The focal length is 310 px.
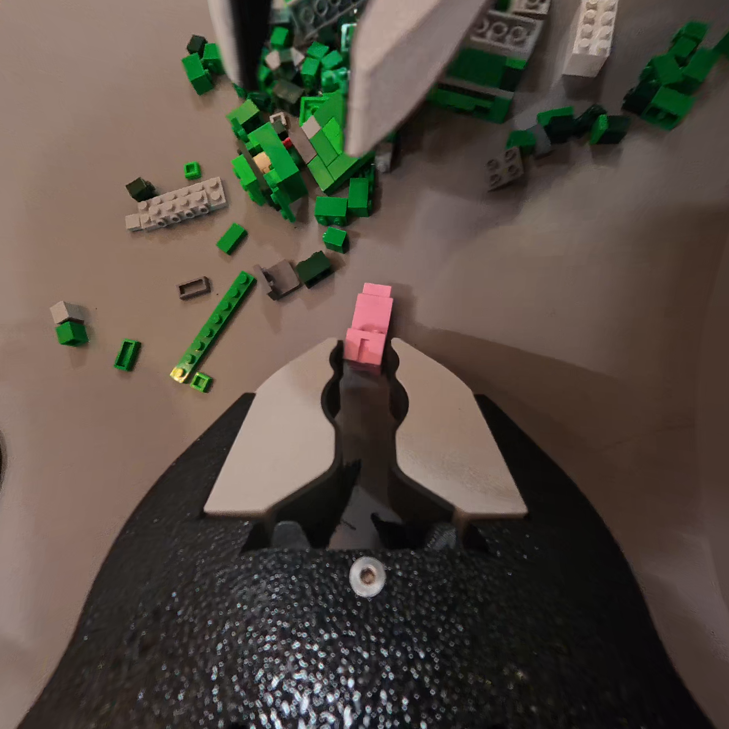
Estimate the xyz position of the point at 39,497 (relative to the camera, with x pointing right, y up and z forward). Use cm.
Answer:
(-16.3, -6.6, 15.3)

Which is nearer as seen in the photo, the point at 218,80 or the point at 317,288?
the point at 317,288

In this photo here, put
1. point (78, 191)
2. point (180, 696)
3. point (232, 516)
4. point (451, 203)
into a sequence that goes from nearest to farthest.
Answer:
point (180, 696)
point (232, 516)
point (451, 203)
point (78, 191)

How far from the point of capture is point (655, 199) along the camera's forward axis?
146 mm

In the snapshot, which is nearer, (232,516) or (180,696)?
(180,696)

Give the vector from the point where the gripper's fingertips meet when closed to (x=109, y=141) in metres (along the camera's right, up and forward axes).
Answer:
(-0.148, 0.120, 0.033)

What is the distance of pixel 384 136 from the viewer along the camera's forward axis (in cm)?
7.9

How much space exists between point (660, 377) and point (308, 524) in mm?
161

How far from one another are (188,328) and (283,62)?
0.485 feet

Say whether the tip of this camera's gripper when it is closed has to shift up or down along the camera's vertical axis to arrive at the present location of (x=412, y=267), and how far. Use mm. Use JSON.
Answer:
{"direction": "up", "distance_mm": 39}

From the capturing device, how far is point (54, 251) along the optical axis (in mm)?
171

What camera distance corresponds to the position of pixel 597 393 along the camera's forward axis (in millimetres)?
137

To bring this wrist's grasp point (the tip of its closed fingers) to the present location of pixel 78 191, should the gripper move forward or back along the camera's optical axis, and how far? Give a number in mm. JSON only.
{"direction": "forward", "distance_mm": 31}

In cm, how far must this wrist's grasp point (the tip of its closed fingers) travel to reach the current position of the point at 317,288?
4.0

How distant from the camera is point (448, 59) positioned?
6.5 centimetres

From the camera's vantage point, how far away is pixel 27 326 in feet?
0.55

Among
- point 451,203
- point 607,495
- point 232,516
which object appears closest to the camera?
point 232,516

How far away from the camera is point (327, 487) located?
2.75 inches

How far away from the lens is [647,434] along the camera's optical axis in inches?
5.23

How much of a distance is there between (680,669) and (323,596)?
17.2 centimetres

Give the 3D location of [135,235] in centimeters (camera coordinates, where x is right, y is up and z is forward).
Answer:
(-12.6, 7.1, 16.8)

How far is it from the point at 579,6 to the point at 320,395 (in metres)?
0.25

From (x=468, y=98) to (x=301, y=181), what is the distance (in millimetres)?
93

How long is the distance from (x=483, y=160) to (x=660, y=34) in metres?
0.11

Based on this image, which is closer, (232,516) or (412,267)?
(232,516)

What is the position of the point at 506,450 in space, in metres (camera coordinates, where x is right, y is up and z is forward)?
(0.036, -0.022, 0.077)

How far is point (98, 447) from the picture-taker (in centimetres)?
15.4
